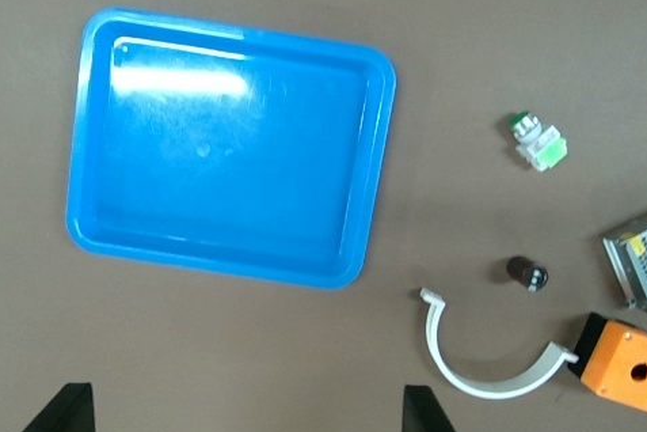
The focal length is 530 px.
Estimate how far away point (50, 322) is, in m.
0.627
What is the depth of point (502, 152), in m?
0.591
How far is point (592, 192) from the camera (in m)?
0.597
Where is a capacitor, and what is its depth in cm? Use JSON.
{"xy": [526, 275], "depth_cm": 57.0}
